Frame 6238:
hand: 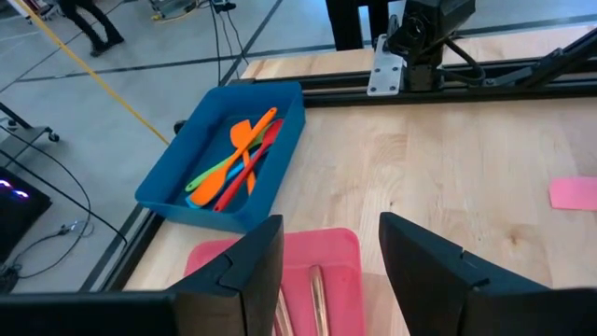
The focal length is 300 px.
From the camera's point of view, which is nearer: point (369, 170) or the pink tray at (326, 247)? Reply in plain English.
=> The nearer one is the pink tray at (326, 247).
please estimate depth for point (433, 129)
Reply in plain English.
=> The camera is 43.9 cm from point (433, 129).
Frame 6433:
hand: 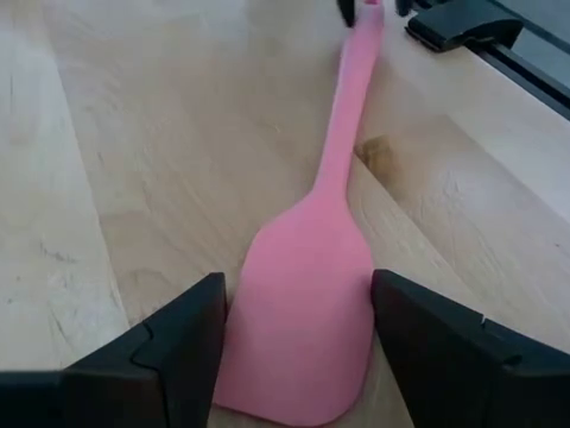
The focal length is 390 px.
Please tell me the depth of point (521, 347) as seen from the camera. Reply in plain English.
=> Its depth is about 6.5 cm.
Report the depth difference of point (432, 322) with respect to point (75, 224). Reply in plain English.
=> About -2.2 cm.
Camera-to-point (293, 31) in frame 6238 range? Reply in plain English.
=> The depth is 280.3 cm.
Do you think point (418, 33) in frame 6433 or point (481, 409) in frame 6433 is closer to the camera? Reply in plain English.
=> That would be point (481, 409) in frame 6433.
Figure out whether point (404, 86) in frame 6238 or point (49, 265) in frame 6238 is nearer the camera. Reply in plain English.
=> It looks like point (404, 86) in frame 6238 is nearer.
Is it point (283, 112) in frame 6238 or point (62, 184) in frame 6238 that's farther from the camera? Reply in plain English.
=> Point (62, 184) in frame 6238 is deeper.
